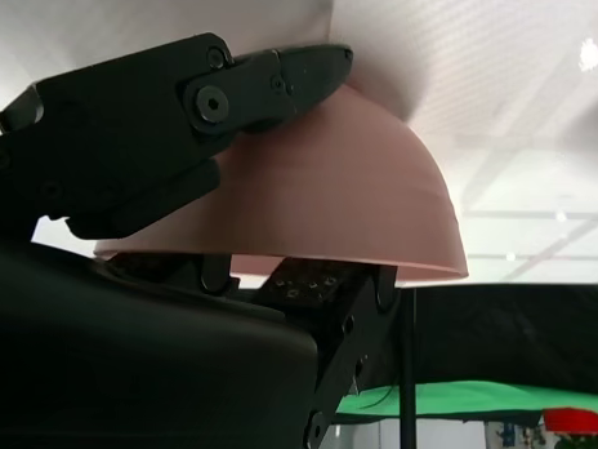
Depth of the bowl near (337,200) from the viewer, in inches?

4.8 inches

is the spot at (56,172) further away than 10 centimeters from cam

no

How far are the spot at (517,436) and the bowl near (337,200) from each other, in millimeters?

6279 millimeters

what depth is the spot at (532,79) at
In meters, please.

0.174 meters

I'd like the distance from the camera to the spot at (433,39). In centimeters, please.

15.5 centimeters

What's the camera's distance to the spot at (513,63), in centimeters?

16.6 centimeters

